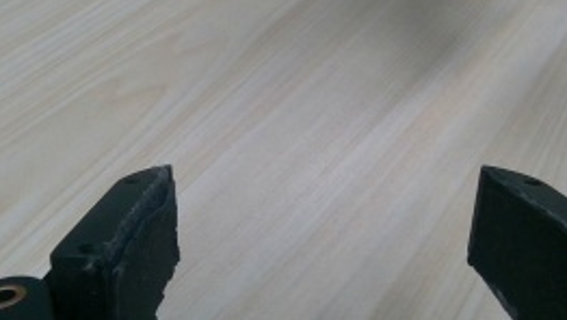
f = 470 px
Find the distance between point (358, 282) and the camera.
15.6 cm

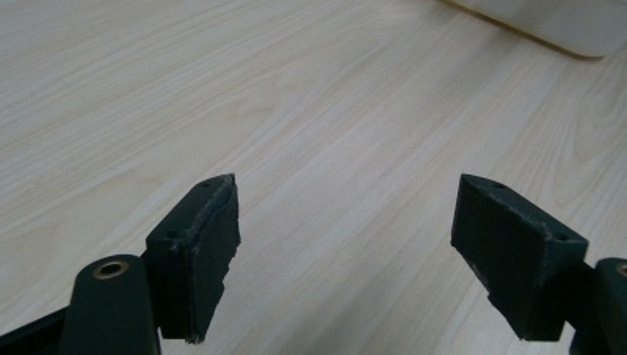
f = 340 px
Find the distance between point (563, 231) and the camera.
6.9 cm

